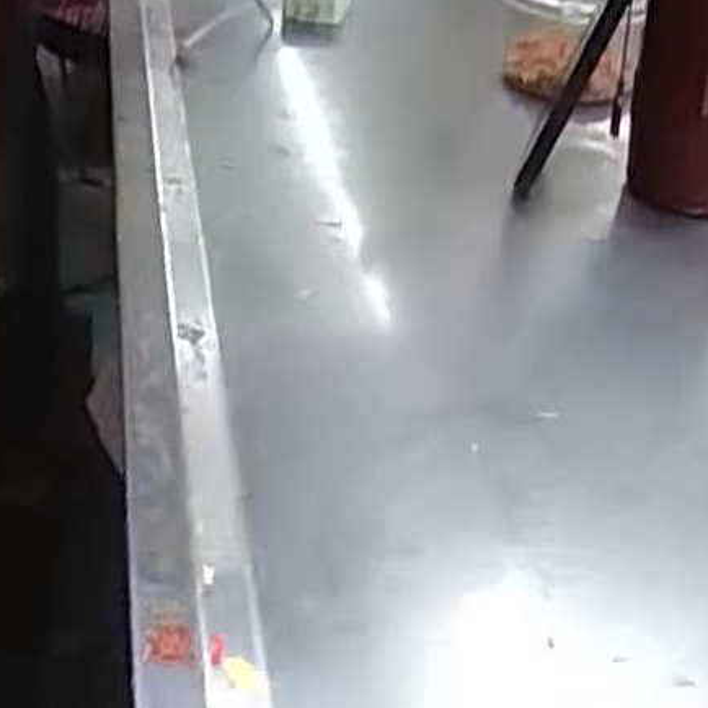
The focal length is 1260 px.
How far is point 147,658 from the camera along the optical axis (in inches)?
17.14

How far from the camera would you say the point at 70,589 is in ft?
3.725

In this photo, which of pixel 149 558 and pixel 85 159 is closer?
pixel 149 558

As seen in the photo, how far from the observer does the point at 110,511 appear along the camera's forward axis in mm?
1080

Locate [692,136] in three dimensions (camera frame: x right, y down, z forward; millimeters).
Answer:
(205, -132, 757)

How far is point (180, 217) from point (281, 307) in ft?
0.277

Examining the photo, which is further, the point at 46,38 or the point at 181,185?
the point at 46,38

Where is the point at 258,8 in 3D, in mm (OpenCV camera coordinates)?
(-72, -262, 966)

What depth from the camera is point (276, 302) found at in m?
0.641

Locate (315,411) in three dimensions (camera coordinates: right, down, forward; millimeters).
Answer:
(-18, 27, 586)

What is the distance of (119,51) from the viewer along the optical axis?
85.1cm

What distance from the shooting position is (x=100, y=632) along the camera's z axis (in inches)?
45.78

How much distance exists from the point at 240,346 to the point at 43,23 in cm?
110.1

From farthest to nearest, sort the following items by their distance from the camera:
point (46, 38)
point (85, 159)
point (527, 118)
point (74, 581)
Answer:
point (85, 159) > point (46, 38) > point (74, 581) > point (527, 118)

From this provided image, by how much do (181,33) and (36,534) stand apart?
45.8 centimetres

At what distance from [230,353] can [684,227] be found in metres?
0.291

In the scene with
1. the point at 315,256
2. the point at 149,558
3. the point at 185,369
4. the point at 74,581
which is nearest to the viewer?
the point at 149,558

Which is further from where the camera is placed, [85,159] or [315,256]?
[85,159]

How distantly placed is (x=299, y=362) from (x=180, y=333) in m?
0.059

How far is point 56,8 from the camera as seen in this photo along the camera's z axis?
5.093 ft

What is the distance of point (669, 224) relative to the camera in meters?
0.742

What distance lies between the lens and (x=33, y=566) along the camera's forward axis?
1126 millimetres

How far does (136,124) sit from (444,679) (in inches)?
18.17
